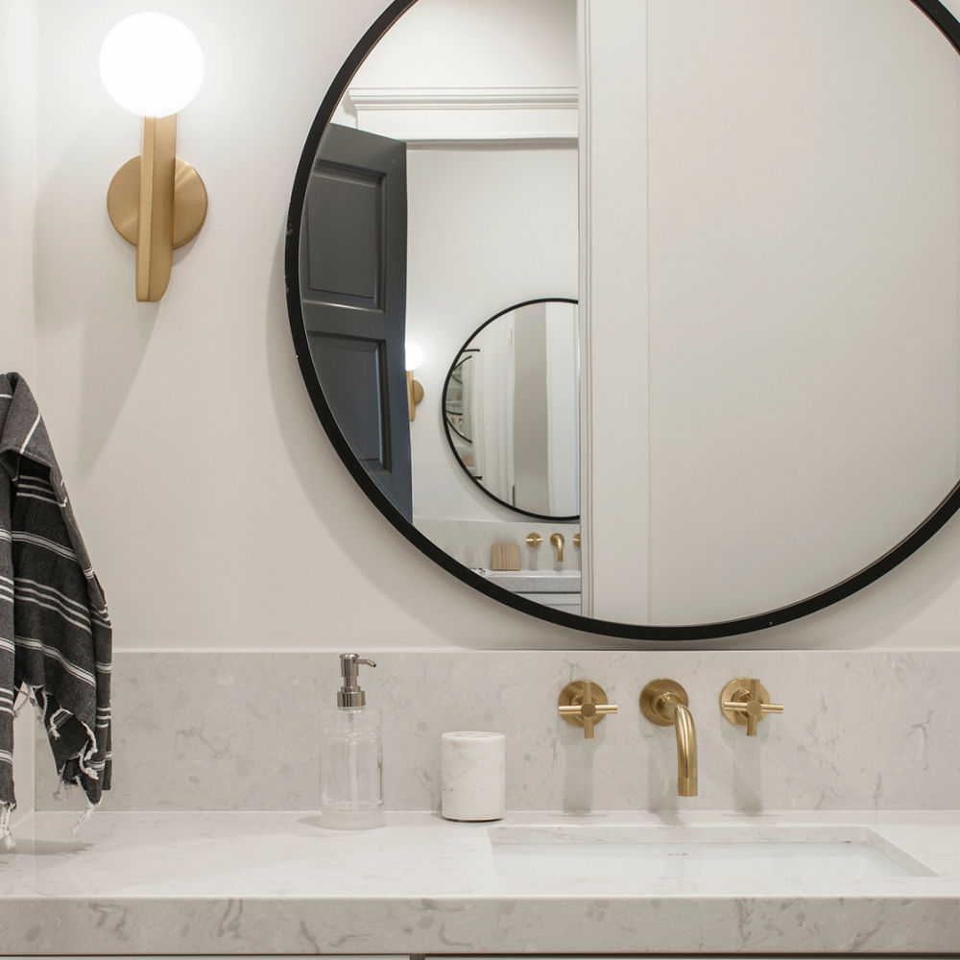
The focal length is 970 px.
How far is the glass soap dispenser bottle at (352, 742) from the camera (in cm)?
112.6
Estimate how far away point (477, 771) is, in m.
1.120
